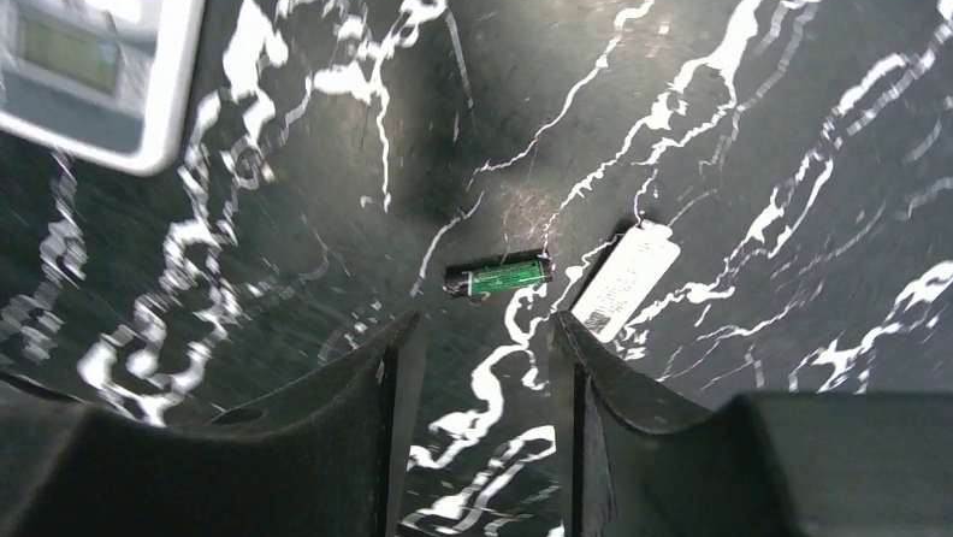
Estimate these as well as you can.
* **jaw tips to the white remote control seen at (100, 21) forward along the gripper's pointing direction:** 2.6 inches
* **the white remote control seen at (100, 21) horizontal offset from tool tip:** 4.3 inches left
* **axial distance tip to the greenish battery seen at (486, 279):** 1.8 inches
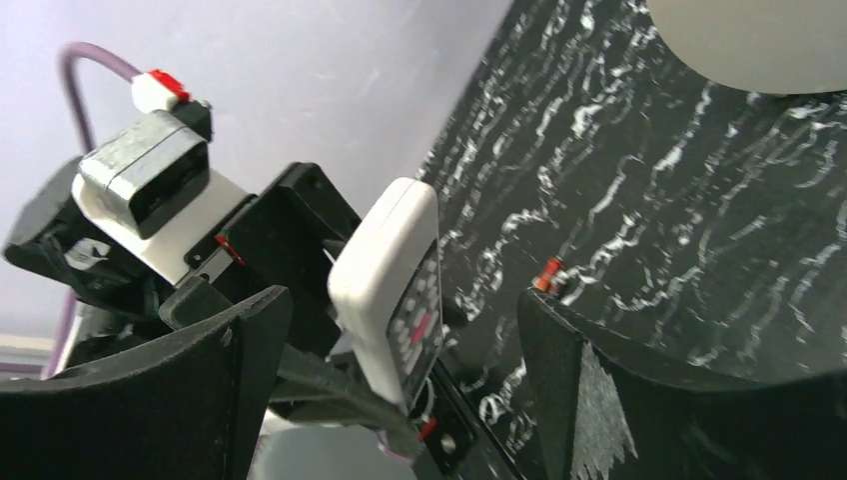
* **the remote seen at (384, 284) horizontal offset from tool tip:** 0.2 inches left
